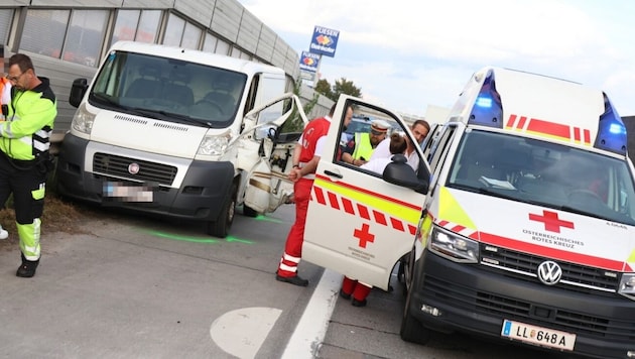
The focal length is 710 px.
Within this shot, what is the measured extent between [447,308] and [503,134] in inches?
74.5

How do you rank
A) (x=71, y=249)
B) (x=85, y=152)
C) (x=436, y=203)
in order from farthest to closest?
1. (x=85, y=152)
2. (x=71, y=249)
3. (x=436, y=203)

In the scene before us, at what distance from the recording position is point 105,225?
842 centimetres

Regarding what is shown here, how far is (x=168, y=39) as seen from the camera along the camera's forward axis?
17172 millimetres

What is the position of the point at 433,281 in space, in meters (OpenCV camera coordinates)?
(0.89, 0.78, 5.40)

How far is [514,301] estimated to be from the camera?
17.0 feet

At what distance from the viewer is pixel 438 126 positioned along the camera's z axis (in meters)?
9.01

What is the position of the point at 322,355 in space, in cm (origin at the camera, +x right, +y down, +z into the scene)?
(3, 128, 517)

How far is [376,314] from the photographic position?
6.84 meters

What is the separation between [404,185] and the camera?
6.04m

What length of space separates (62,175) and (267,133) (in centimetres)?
280

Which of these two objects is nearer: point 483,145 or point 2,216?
point 483,145

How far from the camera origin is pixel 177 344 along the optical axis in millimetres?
4859

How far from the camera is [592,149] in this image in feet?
20.9

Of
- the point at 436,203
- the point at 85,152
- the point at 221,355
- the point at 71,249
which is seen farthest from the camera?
the point at 85,152

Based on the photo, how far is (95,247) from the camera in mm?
7246

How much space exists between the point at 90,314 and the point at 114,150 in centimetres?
338

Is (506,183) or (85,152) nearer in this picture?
(506,183)

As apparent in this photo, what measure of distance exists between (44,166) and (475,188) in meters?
3.57

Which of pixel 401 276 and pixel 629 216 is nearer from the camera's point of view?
pixel 629 216

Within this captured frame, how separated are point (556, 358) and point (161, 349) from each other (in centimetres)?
363

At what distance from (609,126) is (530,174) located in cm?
101

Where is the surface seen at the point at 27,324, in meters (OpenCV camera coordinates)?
(-1.94, 0.97, 4.75)
